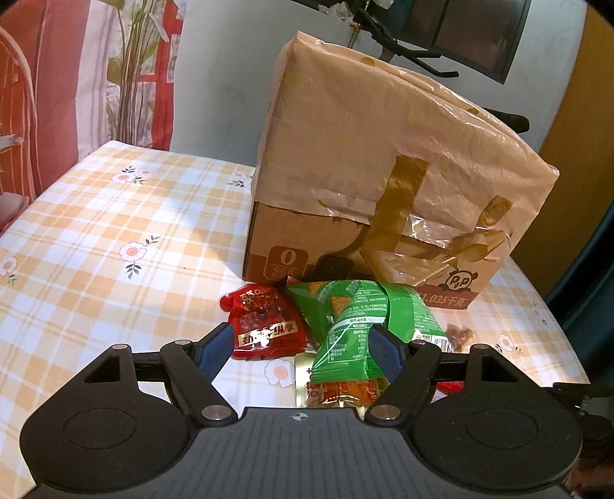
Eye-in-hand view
please estimate depth for point column 412, row 353
Options: 7 cm | 21 cm | 10 cm | 14 cm
Answer: 10 cm
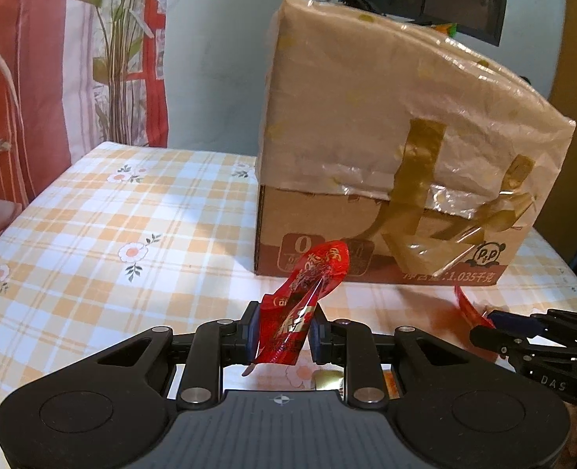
please estimate depth for point column 533, row 236
Options: 24 cm | 76 cm | 43 cm
Answer: 43 cm
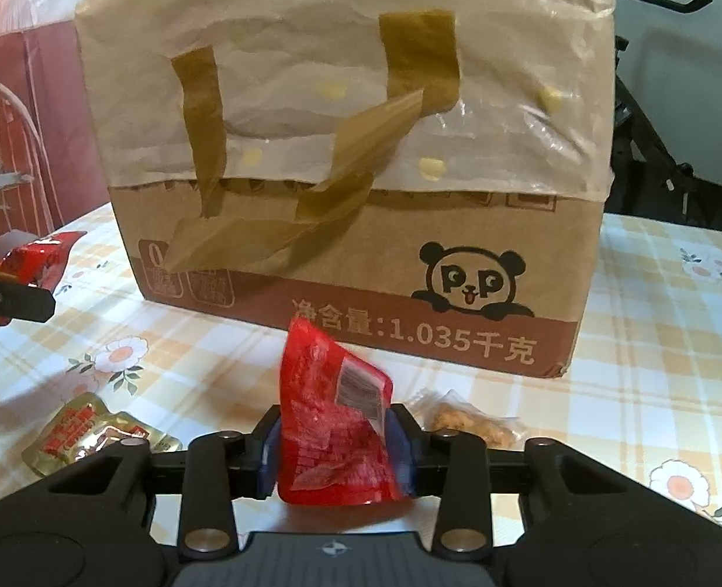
please estimate depth for point column 238, row 400
Options: 21 cm | 10 cm | 41 cm
Answer: 21 cm
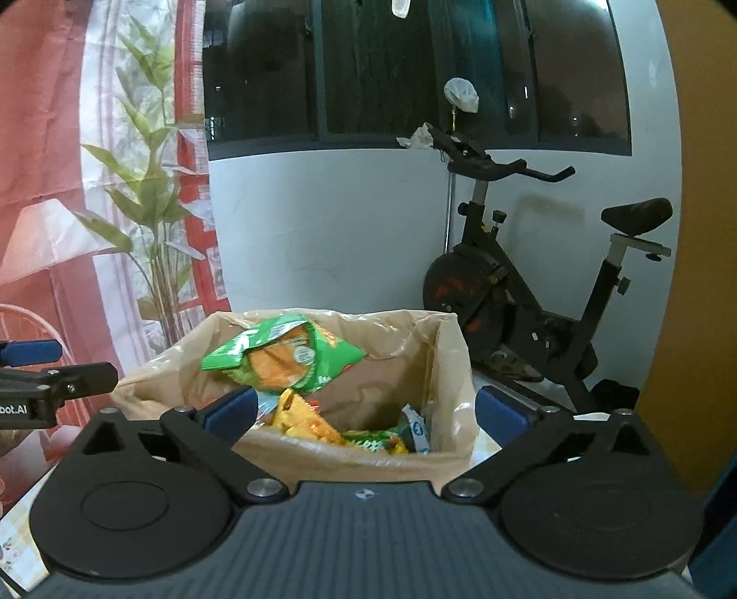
please estimate depth for point column 303, row 575
Options: 2 cm | 6 cm | 1 cm | 4 cm
Answer: 4 cm
